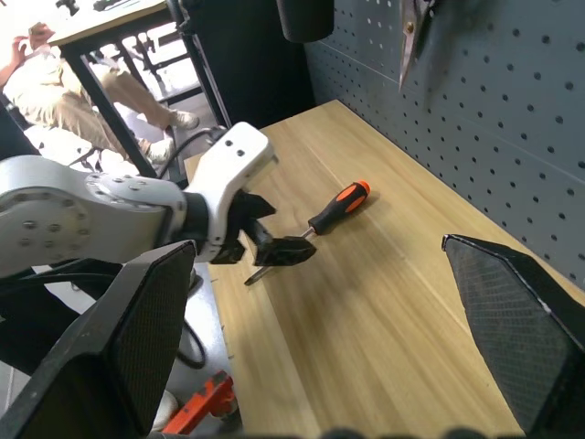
Question: Could you estimate how far the point at (245, 365) is from the camera?
Answer: 31.7 centimeters.

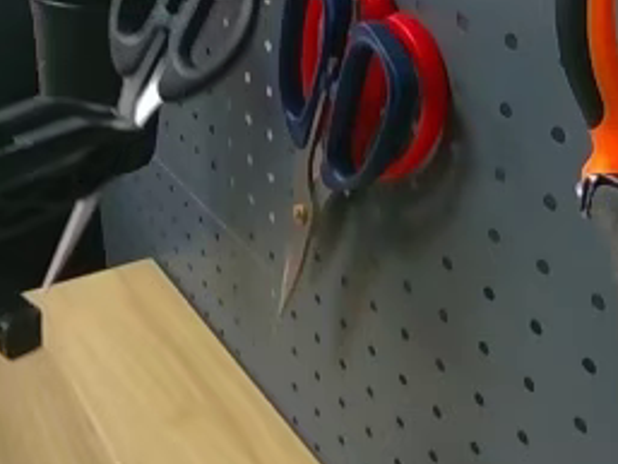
Question: Could you estimate how far the point at (484, 164) is from the camera?
Answer: 33.6 centimeters.

